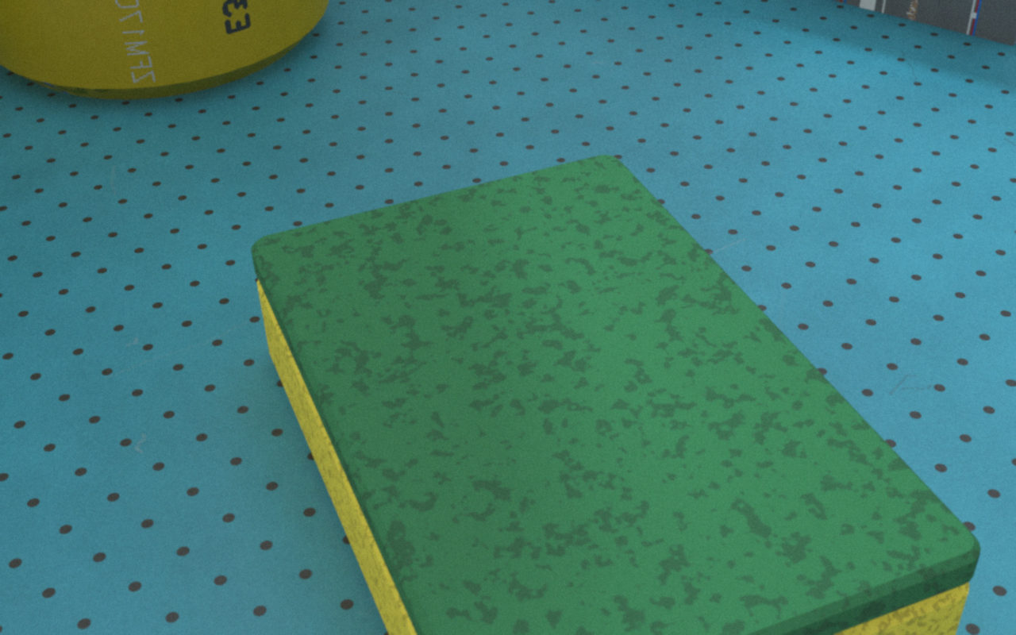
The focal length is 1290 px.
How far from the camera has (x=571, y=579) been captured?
15.6 cm

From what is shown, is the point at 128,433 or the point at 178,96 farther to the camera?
the point at 178,96

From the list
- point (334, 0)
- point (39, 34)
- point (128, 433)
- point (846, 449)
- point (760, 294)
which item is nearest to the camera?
point (846, 449)

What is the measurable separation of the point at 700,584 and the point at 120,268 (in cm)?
14.5

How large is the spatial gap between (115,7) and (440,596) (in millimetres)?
185

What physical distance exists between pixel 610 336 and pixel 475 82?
134 millimetres

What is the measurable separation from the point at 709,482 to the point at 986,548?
5.2cm

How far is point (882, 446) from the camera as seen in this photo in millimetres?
173

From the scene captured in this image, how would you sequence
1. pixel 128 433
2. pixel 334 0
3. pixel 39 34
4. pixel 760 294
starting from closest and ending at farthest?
pixel 128 433, pixel 760 294, pixel 39 34, pixel 334 0

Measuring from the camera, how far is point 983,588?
0.185 meters

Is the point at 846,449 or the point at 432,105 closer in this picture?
the point at 846,449

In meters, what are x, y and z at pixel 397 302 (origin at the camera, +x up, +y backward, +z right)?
(0.002, -0.201, -0.017)

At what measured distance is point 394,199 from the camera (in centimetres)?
27.0

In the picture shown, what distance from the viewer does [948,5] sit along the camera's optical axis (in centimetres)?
32.2

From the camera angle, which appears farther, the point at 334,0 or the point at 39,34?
the point at 334,0

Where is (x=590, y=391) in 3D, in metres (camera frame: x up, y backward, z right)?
(-0.011, -0.183, 0.012)

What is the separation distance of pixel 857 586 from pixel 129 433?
0.401 ft

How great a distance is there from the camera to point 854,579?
155 mm

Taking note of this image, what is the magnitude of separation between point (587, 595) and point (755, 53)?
19.8 cm

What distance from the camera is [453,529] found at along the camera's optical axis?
16.3 centimetres

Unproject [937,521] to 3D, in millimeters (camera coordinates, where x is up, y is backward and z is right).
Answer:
(-26, -162, 54)

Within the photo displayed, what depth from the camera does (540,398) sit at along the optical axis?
0.182 m

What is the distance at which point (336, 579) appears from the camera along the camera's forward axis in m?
0.189
